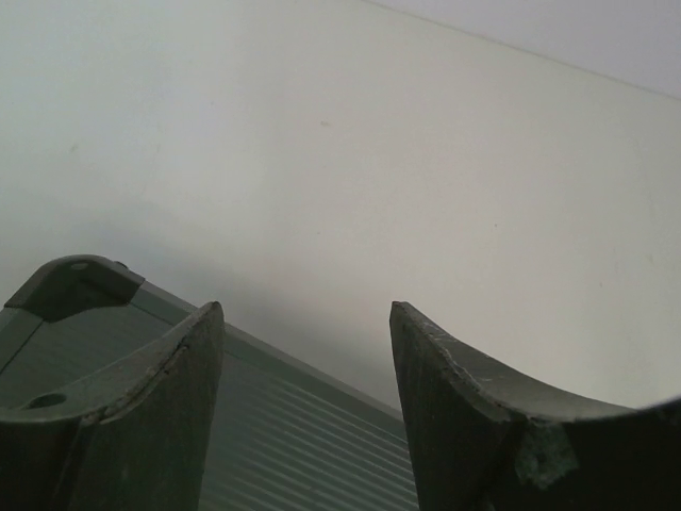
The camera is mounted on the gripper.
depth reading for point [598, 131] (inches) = 23.5
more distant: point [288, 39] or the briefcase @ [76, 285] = point [288, 39]
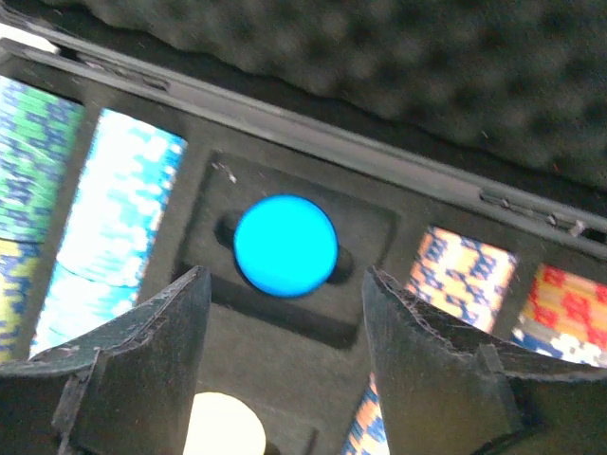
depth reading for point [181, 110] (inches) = 7.2
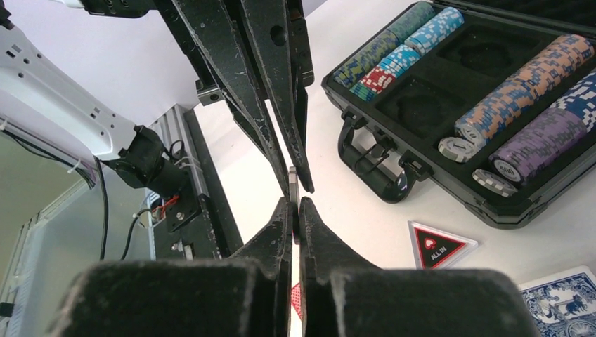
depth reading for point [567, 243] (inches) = 10.7
